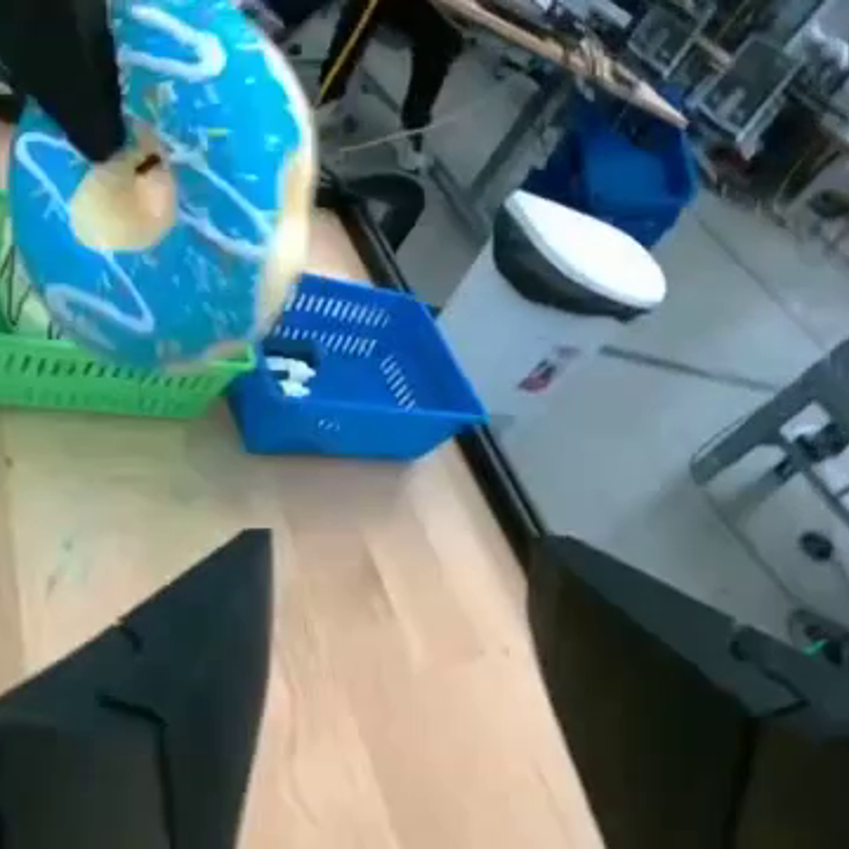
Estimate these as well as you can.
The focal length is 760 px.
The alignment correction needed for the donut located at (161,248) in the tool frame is 1.8 inches to the left and 1.4 inches up.
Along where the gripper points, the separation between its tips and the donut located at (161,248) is 2.5 inches.
